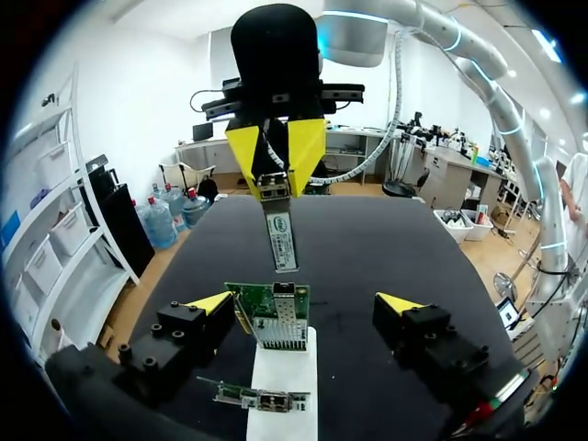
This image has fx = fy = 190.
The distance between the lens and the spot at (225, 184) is two hundred seventy-one centimetres.
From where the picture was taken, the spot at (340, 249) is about thirty-nine centimetres away.
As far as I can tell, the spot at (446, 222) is one hundred forty-seven centimetres from the camera.
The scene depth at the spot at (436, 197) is one hundred fifty-four centimetres.
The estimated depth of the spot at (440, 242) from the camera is forty centimetres.
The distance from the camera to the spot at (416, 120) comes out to one hundred sixty-six centimetres.
